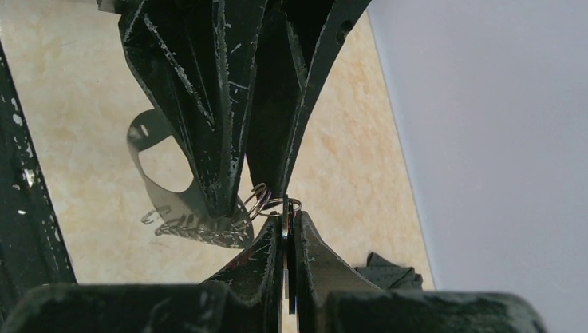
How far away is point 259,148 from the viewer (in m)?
0.152

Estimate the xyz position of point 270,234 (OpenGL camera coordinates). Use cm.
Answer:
(-0.7, -2.1, -11.0)

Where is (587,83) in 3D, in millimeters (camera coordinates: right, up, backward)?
(518, 147, -592)

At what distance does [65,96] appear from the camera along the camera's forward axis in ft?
1.280

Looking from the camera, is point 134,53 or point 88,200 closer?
point 134,53

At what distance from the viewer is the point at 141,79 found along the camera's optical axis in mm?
139

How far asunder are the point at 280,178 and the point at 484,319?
0.118 meters

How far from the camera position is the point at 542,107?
0.647 meters

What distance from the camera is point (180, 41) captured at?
128 mm

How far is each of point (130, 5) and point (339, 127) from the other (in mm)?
592

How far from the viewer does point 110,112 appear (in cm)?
41.9

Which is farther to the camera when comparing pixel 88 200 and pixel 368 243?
pixel 368 243

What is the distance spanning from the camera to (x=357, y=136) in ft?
2.407

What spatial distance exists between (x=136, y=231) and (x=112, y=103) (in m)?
0.158

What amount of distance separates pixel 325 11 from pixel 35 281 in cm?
39.3

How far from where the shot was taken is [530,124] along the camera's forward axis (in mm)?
667

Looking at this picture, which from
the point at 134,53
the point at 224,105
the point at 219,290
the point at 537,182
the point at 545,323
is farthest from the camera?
the point at 545,323
